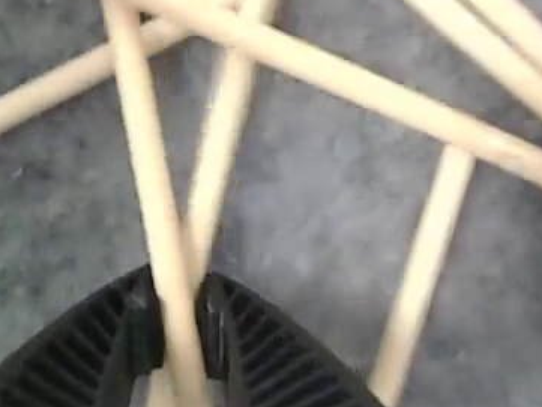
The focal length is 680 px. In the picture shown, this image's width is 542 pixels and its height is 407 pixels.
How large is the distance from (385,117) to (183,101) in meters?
0.038

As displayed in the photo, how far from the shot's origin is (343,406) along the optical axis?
9.5 cm

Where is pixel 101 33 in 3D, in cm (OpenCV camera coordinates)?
(-3.1, -3.2, 12.3)

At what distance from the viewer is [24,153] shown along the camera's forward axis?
4.84 inches

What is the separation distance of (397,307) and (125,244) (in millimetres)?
53

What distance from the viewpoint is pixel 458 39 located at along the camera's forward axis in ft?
0.420

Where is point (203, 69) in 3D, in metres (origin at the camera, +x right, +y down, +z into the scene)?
(-0.013, -0.025, 0.126)

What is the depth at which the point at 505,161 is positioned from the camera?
0.426ft

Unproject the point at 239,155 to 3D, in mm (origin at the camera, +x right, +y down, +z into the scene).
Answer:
(-6, -9, 128)

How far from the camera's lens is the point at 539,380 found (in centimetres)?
13.8

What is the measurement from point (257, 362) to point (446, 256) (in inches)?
1.91

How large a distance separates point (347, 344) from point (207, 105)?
53mm

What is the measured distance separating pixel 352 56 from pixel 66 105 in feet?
0.179

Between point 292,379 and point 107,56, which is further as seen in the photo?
point 107,56

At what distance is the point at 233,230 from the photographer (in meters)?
0.129

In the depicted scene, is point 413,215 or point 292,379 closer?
point 292,379

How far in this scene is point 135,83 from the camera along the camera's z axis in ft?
0.392

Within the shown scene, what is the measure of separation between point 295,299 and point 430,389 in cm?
3.2

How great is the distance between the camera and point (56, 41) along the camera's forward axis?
0.122 m

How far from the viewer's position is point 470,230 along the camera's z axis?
0.134 meters

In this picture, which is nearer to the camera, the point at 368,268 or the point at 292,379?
the point at 292,379
